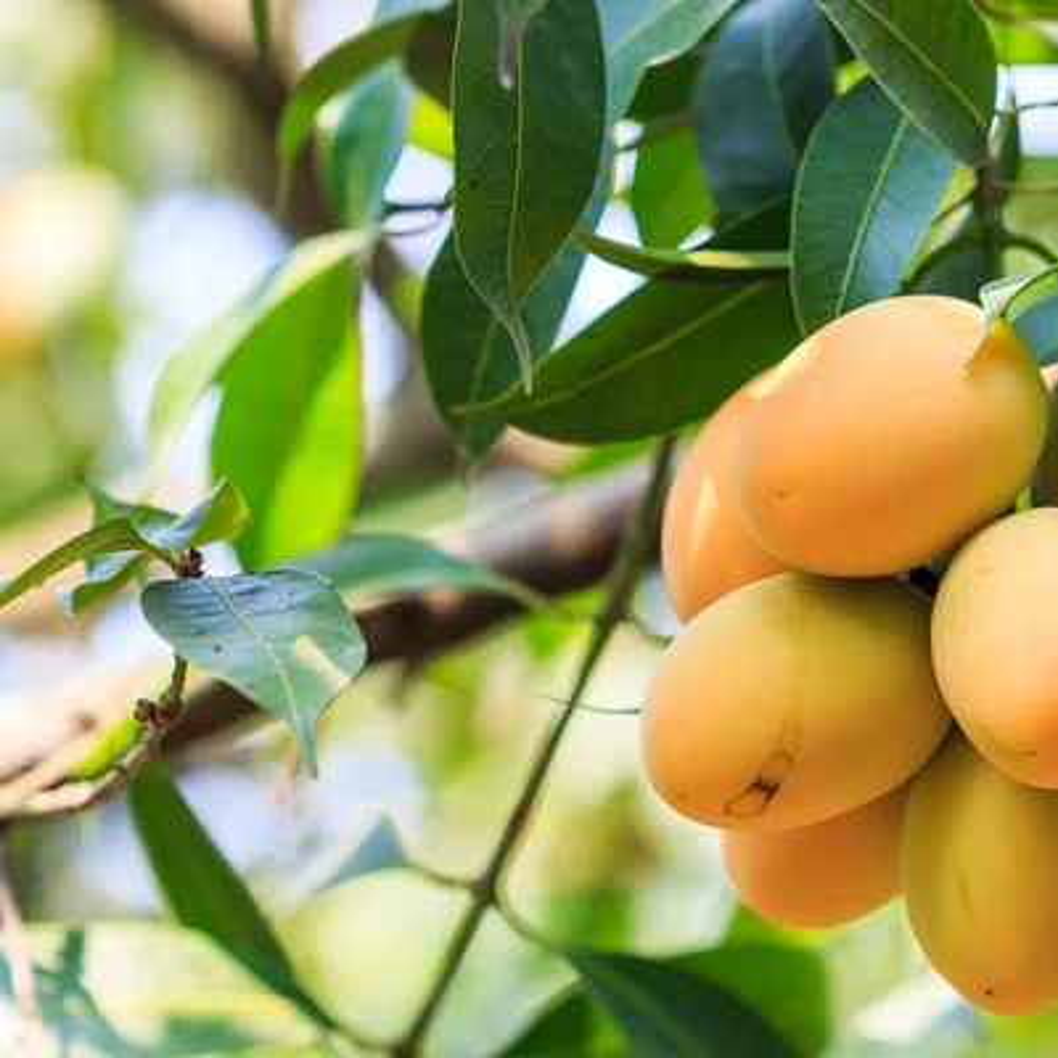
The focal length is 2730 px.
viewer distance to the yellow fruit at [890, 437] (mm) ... 491
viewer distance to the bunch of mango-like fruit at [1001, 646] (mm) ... 480
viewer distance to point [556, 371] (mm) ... 585
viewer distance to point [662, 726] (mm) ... 508
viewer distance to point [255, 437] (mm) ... 809
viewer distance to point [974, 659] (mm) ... 484
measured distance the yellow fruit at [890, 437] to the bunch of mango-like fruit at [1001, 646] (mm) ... 43
